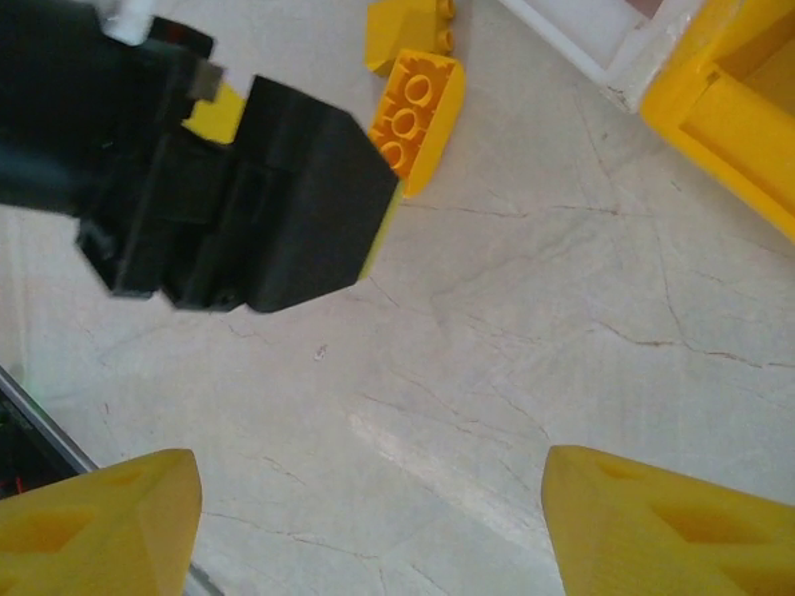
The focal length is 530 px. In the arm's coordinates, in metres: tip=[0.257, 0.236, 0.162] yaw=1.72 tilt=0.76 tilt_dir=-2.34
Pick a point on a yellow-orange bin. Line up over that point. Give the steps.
Yellow-orange bin: at (730, 102)
Where the gripper would land: (546, 393)
Gap right in the image: about 0.069 m
Gap up in the image: about 0.093 m
Image right, in the arm's axes = (cos(yaw), sin(yaw)) = (cos(1.72), sin(1.72)) = (-0.149, 0.989)
Image up, in the arm's axes = (-sin(yaw), cos(yaw)) = (-0.989, -0.149)
Move = gap right * image right + gap up * image up = 0.069 * (-0.149, 0.989) + 0.093 * (-0.989, -0.149) = (-0.102, 0.054) m
New position = tip + move = (0.257, 0.236) + (-0.102, 0.054) = (0.155, 0.290) m
Length of the move = sqrt((-0.102)^2 + 0.054^2) = 0.115 m
Already lined up (within 0.02 m)? 0.115 >= 0.02, so no
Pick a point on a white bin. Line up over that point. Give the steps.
White bin: at (567, 28)
Where the gripper would land: (546, 393)
Gap right in the image: about 0.023 m
Gap up in the image: about 0.137 m
Image right, in the arm's axes = (cos(yaw), sin(yaw)) = (cos(1.72), sin(1.72)) = (-0.149, 0.989)
Image up, in the arm's axes = (-sin(yaw), cos(yaw)) = (-0.989, -0.149)
Move = gap right * image right + gap up * image up = 0.023 * (-0.149, 0.989) + 0.137 * (-0.989, -0.149) = (-0.139, 0.002) m
New position = tip + move = (0.257, 0.236) + (-0.139, 0.002) = (0.118, 0.238) m
Length of the move = sqrt((-0.139)^2 + 0.002^2) = 0.139 m
Already lined up (within 0.02 m)? 0.139 >= 0.02, so no
